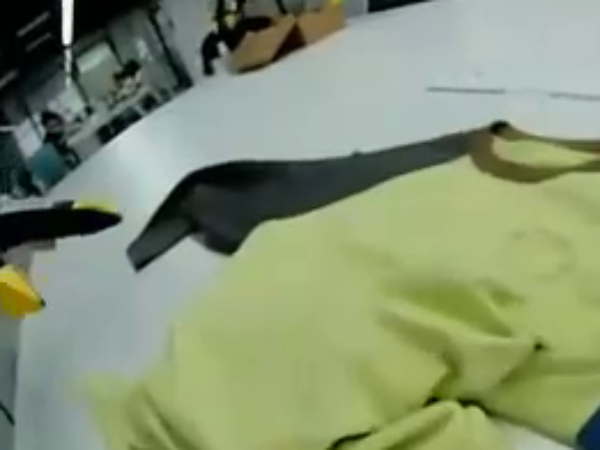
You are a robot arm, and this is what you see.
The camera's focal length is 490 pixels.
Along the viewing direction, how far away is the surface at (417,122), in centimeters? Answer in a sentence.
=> From the lens, the surface at (417,122) is about 45.6 centimeters away.
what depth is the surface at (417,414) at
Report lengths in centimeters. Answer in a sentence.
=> From the viewpoint of this photo, the surface at (417,414) is 15.5 centimeters away.
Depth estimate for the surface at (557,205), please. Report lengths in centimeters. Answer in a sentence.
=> The distance between the camera and the surface at (557,205) comes out to 23.3 centimeters.
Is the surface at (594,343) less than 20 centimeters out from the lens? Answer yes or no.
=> Yes.
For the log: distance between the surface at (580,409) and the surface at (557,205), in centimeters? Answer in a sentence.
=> From the surface at (580,409) to the surface at (557,205) it is 12.9 centimeters.
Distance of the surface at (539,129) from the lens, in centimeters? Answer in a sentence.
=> In camera coordinates, the surface at (539,129) has a depth of 34.1 centimeters.
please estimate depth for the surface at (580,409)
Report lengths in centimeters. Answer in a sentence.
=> The surface at (580,409) has a depth from the camera of 13.9 centimeters.
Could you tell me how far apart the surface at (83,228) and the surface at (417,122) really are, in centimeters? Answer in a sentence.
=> The actual distance between the surface at (83,228) and the surface at (417,122) is close to 31.7 centimeters.
